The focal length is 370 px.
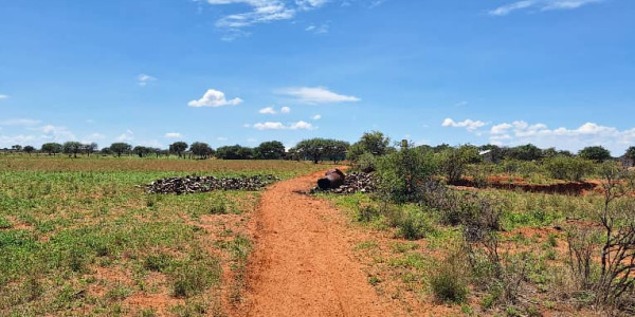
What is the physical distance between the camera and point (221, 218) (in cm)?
1769

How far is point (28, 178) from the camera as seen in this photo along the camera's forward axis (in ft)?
113

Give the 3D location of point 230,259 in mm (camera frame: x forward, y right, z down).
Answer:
(11477, -2699, 3124)

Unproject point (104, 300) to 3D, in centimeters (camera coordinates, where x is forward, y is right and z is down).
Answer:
(833, -478, 319)

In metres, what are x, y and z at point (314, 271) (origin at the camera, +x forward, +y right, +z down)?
(10.59, -0.08, 3.21)

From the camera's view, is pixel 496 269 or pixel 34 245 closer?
pixel 496 269

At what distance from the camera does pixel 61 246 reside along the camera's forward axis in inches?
480

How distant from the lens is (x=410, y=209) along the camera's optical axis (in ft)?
63.6

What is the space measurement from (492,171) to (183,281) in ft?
131

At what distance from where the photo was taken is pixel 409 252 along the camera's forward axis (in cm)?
1221

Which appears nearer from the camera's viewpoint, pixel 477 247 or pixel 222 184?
pixel 477 247

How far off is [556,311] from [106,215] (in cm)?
1795

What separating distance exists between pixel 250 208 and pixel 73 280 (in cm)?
1144

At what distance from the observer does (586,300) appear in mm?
7531

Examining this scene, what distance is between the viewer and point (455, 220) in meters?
16.1

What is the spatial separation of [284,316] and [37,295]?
5.67 m

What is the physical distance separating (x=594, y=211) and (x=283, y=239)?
15083 mm

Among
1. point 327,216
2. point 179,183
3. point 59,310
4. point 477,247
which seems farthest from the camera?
point 179,183

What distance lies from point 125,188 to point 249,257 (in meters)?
19.9

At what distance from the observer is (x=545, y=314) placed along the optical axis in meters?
7.52

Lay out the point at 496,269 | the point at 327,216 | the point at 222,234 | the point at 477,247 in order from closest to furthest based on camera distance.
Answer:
the point at 496,269
the point at 477,247
the point at 222,234
the point at 327,216

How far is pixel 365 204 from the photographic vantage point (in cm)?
2156

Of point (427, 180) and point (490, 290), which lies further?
point (427, 180)
